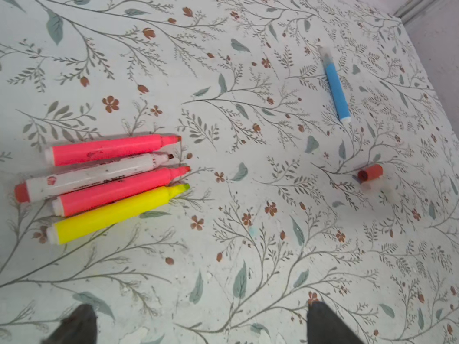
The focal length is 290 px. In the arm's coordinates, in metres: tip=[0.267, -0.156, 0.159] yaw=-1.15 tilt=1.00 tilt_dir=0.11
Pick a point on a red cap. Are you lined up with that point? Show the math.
Red cap: pixel (22, 195)
Where the gripper would land if lowered vertically: (111, 313)
Error right in the image ≈ -0.074 m
Error up in the image ≈ 0.072 m
Image right, in the arm's axes = (cos(yaw), sin(yaw)) = (cos(-1.15), sin(-1.15)) = (0.408, -0.913)
Image up, in the arm's axes = (-sin(yaw), cos(yaw)) = (0.913, 0.408)
Move = error right * image right + error up * image up = -0.074 * (0.408, -0.913) + 0.072 * (0.913, 0.408) = (0.036, 0.097) m
New position = tip + move = (0.267, -0.156) + (0.036, 0.097) = (0.303, -0.059) m
Distance to move = sqrt(0.036^2 + 0.097^2) = 0.103 m
Lined up (within 0.02 m)? 0.103 >= 0.02, so no
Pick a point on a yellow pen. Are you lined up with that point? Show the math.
Yellow pen: pixel (77, 226)
Where the gripper would land if lowered vertically: (111, 313)
Error right in the image ≈ -0.035 m
Error up in the image ≈ 0.055 m
Image right, in the arm's axes = (cos(yaw), sin(yaw)) = (cos(-1.15), sin(-1.15)) = (0.408, -0.913)
Image up, in the arm's axes = (-sin(yaw), cos(yaw)) = (0.913, 0.408)
Move = error right * image right + error up * image up = -0.035 * (0.408, -0.913) + 0.055 * (0.913, 0.408) = (0.036, 0.054) m
New position = tip + move = (0.267, -0.156) + (0.036, 0.054) = (0.303, -0.102) m
Distance to move = sqrt(0.036^2 + 0.054^2) = 0.065 m
Lined up (within 0.02 m)? 0.065 >= 0.02, so no
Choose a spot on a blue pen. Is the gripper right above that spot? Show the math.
Blue pen: pixel (340, 103)
Where the gripper would land if lowered vertically: (111, 313)
Error right in the image ≈ 0.307 m
Error up in the image ≈ 0.265 m
Image right, in the arm's axes = (cos(yaw), sin(yaw)) = (cos(-1.15), sin(-1.15)) = (0.408, -0.913)
Image up, in the arm's axes = (-sin(yaw), cos(yaw)) = (0.913, 0.408)
Move = error right * image right + error up * image up = 0.307 * (0.408, -0.913) + 0.265 * (0.913, 0.408) = (0.367, -0.172) m
New position = tip + move = (0.267, -0.156) + (0.367, -0.172) = (0.634, -0.328) m
Distance to move = sqrt(0.367^2 + (-0.172)^2) = 0.405 m
Lined up (within 0.02 m)? 0.405 >= 0.02, so no
